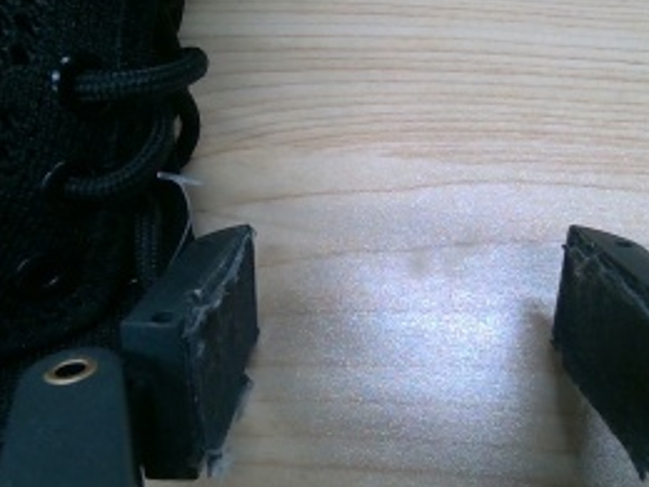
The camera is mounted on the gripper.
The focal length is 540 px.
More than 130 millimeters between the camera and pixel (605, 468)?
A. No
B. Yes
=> A
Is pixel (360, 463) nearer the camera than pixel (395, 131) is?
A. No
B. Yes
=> B
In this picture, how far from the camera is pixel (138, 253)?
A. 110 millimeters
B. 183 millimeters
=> A
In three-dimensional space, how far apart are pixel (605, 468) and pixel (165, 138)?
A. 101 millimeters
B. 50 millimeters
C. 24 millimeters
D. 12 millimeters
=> A
